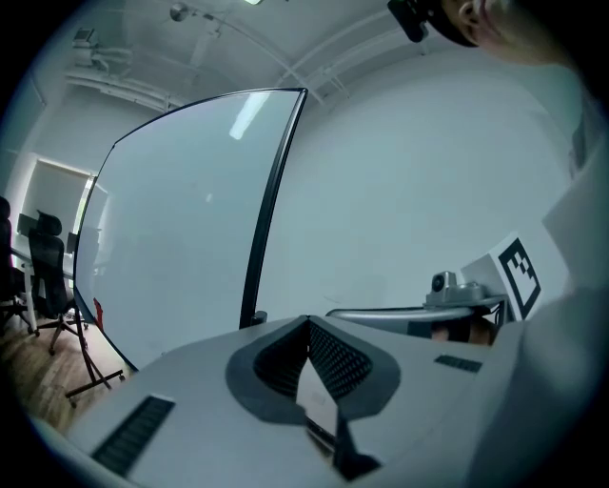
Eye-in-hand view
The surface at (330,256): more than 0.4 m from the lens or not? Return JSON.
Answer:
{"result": true}
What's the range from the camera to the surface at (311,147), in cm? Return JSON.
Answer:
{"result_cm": 133.6}
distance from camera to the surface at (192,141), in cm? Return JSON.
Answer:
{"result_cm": 31.0}
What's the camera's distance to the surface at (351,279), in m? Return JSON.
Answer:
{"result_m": 0.790}
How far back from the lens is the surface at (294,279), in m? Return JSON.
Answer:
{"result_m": 1.097}
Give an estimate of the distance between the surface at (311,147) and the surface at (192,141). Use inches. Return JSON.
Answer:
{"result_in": 51.8}
